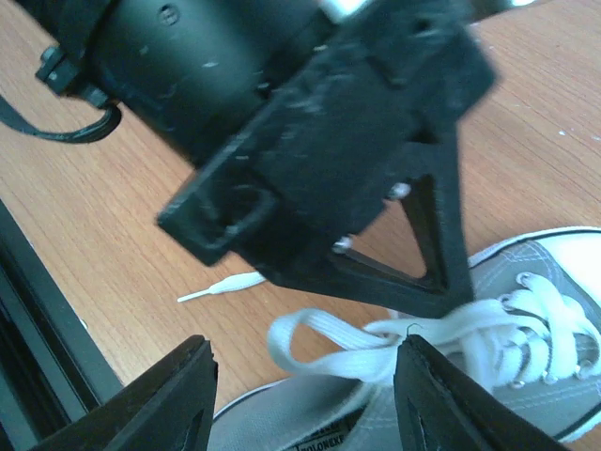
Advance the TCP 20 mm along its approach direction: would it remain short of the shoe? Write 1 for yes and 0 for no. 1
